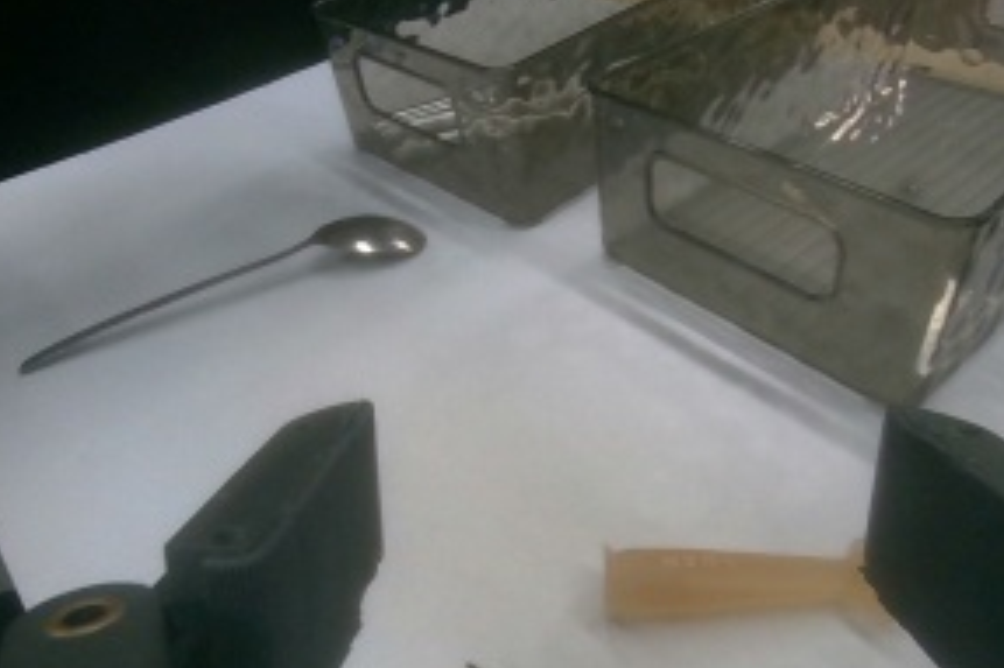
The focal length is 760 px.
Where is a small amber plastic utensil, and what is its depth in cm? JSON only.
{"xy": [673, 582], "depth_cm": 20.3}
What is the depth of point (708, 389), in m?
0.276
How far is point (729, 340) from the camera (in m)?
0.292
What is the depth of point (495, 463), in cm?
26.0
